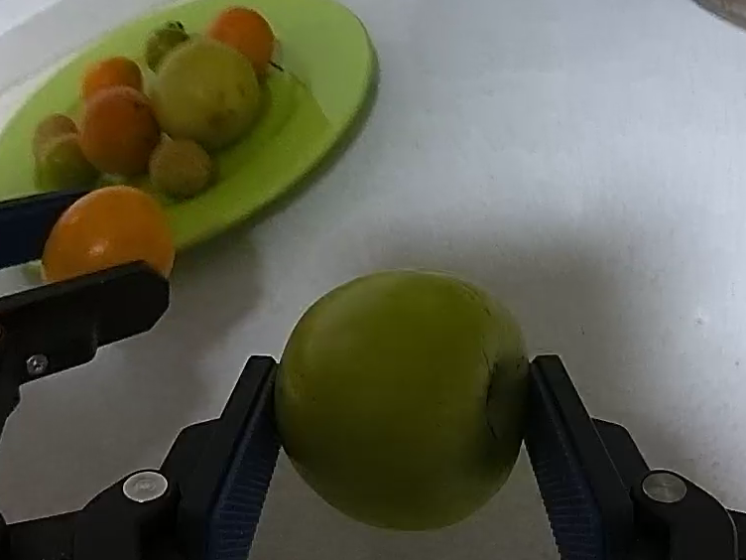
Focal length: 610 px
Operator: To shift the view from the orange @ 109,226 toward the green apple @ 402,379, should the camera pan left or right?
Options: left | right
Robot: right
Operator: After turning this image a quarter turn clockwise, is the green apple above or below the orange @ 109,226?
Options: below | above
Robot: below
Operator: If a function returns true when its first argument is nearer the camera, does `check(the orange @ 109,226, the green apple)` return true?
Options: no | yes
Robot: no
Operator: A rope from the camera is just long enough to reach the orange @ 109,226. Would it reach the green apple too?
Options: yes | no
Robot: yes
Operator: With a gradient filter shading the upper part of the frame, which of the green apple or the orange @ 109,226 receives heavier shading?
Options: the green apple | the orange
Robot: the orange
